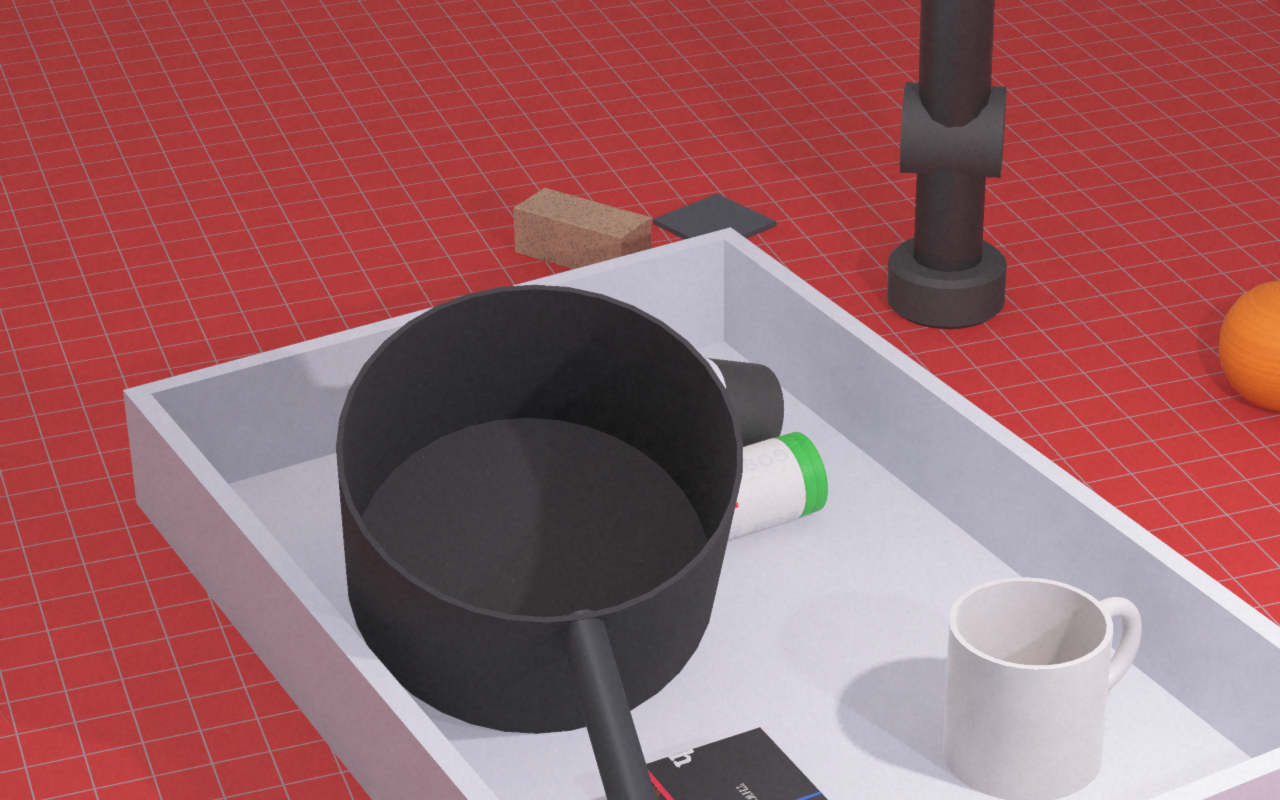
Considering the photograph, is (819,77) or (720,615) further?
(819,77)

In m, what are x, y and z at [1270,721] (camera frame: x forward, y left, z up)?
(1.375, -0.307, -0.157)

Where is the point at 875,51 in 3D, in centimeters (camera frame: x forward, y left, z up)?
(219.3, -18.3, 27.1)

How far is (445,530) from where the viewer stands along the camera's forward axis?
4.866ft

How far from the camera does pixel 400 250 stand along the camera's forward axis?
190.4 cm

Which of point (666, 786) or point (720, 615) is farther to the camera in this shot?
point (720, 615)

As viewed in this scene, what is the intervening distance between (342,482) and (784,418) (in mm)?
404

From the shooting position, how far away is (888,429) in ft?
5.339

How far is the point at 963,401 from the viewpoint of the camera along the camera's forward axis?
5.133 feet

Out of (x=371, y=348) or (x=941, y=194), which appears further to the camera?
(x=941, y=194)

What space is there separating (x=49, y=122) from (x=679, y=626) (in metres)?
0.897

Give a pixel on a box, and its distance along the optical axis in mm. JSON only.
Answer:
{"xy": [577, 230], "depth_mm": 1858}

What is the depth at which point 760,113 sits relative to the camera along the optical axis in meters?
2.093

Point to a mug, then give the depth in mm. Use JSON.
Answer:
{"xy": [1030, 706], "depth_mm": 1341}

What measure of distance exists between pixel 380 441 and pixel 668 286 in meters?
0.325

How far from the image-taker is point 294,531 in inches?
62.67

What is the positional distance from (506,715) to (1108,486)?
41.7 cm

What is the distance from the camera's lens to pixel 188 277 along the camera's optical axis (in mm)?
1874

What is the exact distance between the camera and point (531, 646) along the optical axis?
4.417ft
